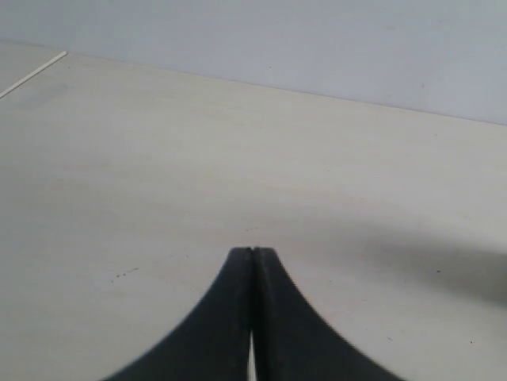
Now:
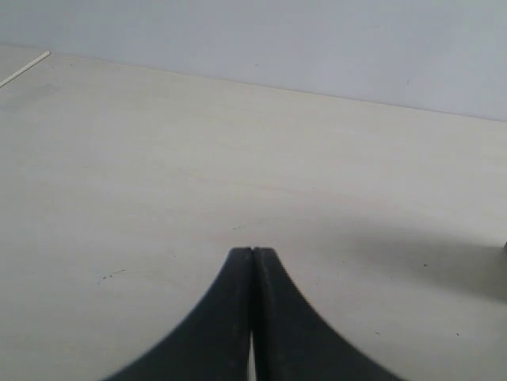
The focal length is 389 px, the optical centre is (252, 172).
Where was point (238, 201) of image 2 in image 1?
[248, 202]
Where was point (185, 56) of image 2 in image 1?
[198, 58]
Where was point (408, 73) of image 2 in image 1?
[421, 76]
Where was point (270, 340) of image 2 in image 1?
on the gripper
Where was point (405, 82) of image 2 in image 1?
[418, 85]
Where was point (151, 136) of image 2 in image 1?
[164, 136]
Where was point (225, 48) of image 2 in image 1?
[237, 49]
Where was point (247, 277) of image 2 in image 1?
on the gripper
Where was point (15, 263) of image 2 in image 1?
[30, 259]
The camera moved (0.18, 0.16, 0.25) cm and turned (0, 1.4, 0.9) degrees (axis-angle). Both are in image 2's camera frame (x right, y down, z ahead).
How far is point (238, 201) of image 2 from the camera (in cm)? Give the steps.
Match in image 1: (248, 202)
Lens distortion: small
Without the rotation = (248, 202) rotated by (0, -1.4, -0.9) degrees = (239, 202)
Shift in x = 239 − 238 = 1 px, too small to triangulate
Depth by eye ≈ 40.8 cm
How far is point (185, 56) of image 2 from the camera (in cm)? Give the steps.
Match in image 1: (198, 58)
Lens distortion: small
Without the rotation = (198, 58) rotated by (0, -1.4, -0.9) degrees = (186, 59)
Shift in y = 59 − 56 = 3 px, too small to triangulate
Depth by eye ≈ 64.3 cm
